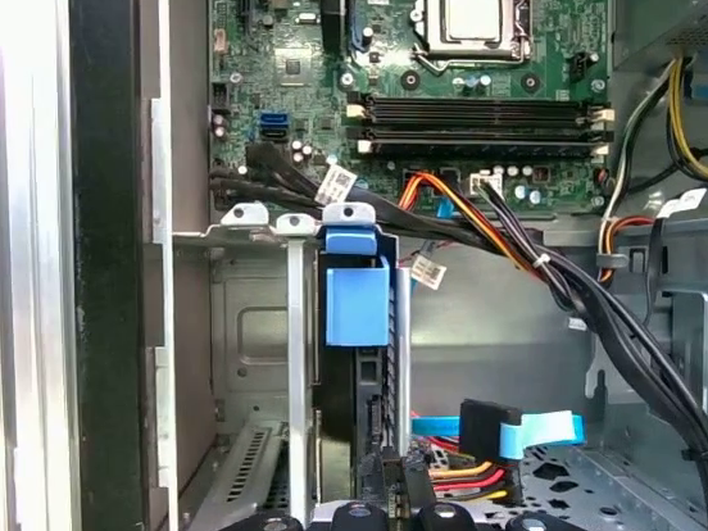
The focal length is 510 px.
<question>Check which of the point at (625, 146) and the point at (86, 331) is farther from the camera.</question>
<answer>The point at (625, 146), by depth.</answer>
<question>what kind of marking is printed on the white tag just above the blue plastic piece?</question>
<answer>a small square black code</answer>
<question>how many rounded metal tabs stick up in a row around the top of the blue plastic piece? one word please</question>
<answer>three</answer>
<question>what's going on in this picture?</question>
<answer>it's a view into an open computer case, with a green circuit board at the top, bundles of cables, and a blue plastic piece in the middle.</answer>
